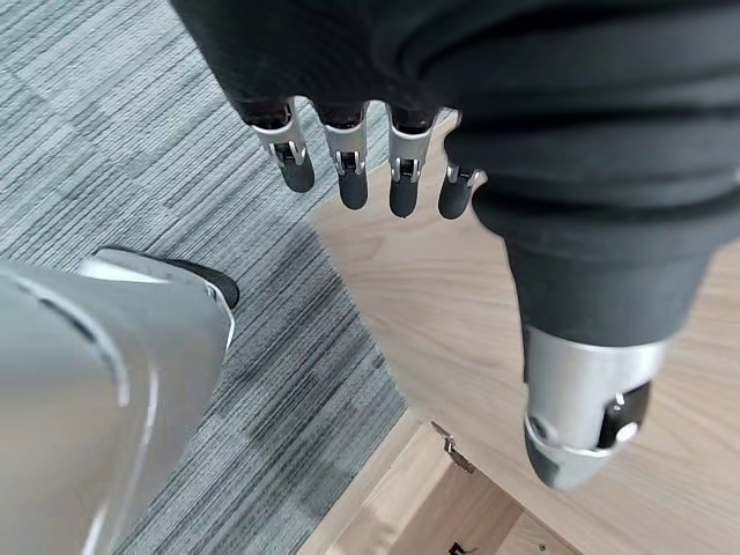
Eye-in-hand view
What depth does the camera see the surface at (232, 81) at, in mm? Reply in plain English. The distance between the lens and the surface at (232, 81) is 82 millimeters.
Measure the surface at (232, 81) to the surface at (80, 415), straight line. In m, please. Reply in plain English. Measured point to point, the surface at (232, 81) and the surface at (80, 415) are 0.153 meters apart.
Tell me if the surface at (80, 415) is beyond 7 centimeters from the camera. Yes
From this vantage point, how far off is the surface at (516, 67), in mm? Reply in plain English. The surface at (516, 67) has a depth from the camera of 47 millimeters.
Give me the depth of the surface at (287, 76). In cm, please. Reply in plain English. The surface at (287, 76) sits 7.5 centimeters from the camera.
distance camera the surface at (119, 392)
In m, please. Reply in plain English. The camera sees the surface at (119, 392) at a depth of 0.179 meters.
